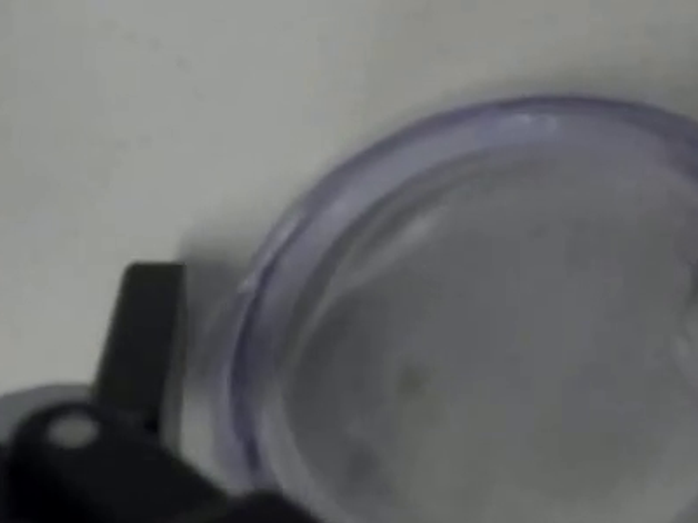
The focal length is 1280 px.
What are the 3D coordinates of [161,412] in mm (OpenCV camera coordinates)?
(-19, 15, 128)

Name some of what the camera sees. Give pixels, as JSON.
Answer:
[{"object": "clear round lid", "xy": [538, 366]}]

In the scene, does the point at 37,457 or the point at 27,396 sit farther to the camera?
the point at 27,396

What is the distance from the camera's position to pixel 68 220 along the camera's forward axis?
159 millimetres

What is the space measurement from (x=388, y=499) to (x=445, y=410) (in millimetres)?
15

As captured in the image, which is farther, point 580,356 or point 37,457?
point 580,356

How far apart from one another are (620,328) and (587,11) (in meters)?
0.041

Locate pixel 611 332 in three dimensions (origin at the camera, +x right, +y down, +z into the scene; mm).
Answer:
(33, 9, 166)

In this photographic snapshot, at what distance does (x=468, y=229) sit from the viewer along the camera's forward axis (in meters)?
0.160

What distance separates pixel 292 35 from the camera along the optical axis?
151mm

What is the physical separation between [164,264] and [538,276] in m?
0.047

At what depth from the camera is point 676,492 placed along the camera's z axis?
6.89 inches

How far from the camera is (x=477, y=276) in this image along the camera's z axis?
163 mm

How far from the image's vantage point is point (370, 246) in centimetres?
16.0

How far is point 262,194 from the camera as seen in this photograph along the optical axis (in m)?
0.158

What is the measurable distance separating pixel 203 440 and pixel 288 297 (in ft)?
0.076

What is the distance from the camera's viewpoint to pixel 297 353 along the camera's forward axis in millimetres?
164

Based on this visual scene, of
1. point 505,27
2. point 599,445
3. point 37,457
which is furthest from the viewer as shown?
point 599,445
